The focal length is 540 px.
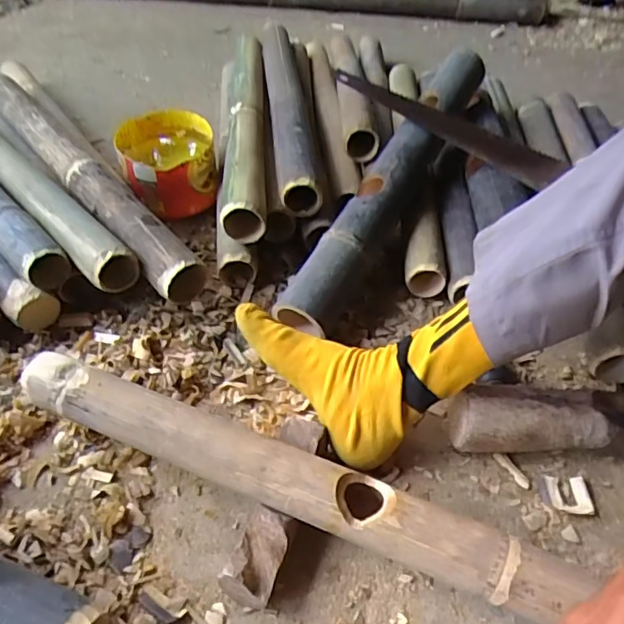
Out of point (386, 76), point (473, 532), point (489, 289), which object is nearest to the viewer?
point (473, 532)

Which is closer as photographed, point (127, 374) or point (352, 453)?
point (352, 453)

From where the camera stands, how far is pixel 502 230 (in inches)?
21.30

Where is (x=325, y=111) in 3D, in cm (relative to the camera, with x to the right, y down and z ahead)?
(2.5, -36.9, 99.3)

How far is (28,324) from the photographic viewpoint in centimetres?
61.5

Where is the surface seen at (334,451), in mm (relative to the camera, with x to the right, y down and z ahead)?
(22, 139, 538)

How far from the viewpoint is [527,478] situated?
542 mm

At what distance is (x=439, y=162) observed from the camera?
30.79 inches

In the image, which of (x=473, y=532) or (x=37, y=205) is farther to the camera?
(x=37, y=205)

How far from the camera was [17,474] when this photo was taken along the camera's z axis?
517 mm

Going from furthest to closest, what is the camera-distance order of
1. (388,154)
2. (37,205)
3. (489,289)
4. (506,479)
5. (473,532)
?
(388,154) > (37,205) > (506,479) > (489,289) > (473,532)

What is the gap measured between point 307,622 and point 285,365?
0.23 metres

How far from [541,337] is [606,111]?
83.2 cm

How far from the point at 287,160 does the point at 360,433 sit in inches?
16.09

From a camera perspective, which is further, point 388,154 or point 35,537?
point 388,154

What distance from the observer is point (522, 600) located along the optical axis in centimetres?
41.5

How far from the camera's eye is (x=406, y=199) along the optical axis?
0.78m

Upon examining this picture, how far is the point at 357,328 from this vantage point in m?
0.67

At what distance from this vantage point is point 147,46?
1342mm

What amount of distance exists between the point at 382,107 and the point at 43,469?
2.162 feet

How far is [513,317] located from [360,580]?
0.876 feet

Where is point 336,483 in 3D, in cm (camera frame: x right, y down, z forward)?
(2.0, 14.3, 45.1)

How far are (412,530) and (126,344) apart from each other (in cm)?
37.6
